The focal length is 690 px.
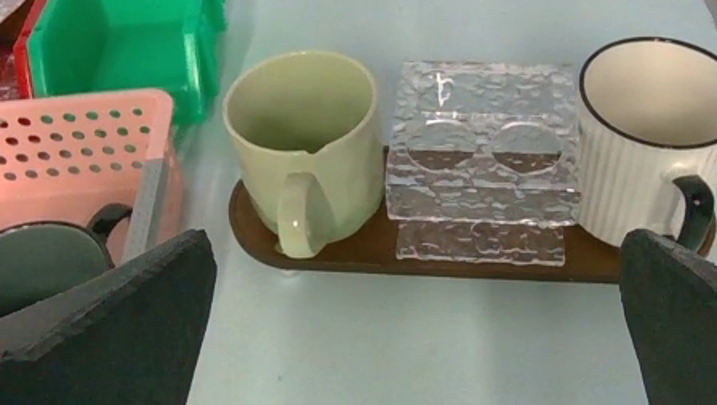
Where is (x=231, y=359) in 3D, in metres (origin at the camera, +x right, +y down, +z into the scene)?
(-0.073, 0.090, 0.413)

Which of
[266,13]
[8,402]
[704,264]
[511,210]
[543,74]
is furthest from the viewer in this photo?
[266,13]

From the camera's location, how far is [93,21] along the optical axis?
0.61 m

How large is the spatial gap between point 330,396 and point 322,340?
1.40 inches

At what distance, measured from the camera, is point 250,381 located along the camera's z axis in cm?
40.2

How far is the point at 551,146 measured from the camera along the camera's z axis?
352 millimetres

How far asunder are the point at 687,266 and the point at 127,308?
0.300ft

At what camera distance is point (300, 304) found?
1.418 ft

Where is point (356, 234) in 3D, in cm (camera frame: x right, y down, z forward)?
(0.0, 1.9, 42.8)

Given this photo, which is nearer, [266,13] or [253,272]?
[253,272]

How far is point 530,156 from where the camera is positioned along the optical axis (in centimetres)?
35.1

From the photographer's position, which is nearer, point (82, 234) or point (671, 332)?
point (671, 332)

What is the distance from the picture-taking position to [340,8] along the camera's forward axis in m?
0.64

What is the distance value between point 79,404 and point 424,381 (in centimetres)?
31.2

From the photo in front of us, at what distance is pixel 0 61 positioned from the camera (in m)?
0.53

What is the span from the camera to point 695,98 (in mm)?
374

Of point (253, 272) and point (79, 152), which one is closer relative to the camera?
point (253, 272)

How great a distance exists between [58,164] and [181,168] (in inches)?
3.22

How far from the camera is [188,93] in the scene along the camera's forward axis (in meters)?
0.51

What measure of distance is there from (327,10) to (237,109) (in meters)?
0.27

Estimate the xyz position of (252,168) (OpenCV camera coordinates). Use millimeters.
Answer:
(-57, -19, 380)

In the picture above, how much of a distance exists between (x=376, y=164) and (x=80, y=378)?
0.31m

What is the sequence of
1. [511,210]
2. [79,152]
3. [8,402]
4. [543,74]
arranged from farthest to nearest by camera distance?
[79,152], [543,74], [511,210], [8,402]
